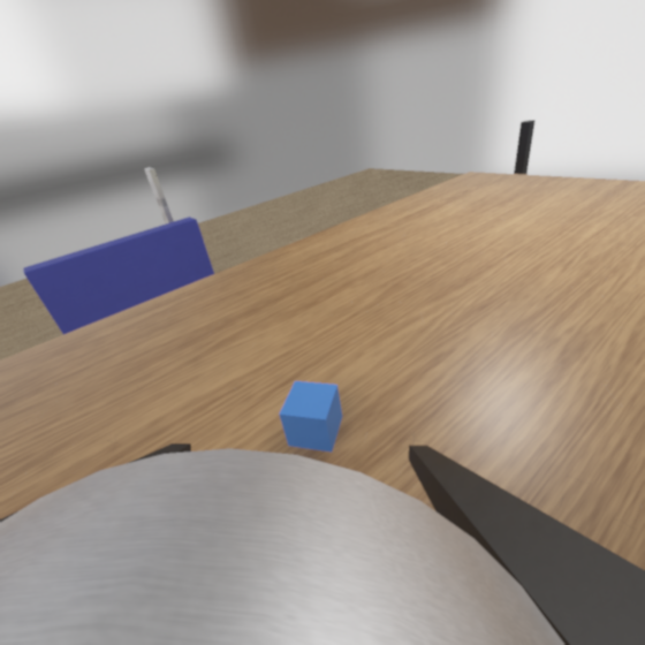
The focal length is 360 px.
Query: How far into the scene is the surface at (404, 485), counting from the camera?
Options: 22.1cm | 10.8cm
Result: 22.1cm
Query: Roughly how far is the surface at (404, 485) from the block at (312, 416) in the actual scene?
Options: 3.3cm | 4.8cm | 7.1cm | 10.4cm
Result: 7.1cm
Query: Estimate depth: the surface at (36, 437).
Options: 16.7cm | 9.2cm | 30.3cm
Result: 30.3cm
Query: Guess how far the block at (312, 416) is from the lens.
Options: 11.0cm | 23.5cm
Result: 23.5cm
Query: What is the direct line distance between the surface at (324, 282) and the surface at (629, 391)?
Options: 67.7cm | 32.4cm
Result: 32.4cm
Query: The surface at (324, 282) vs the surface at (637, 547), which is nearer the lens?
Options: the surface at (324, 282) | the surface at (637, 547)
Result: the surface at (637, 547)
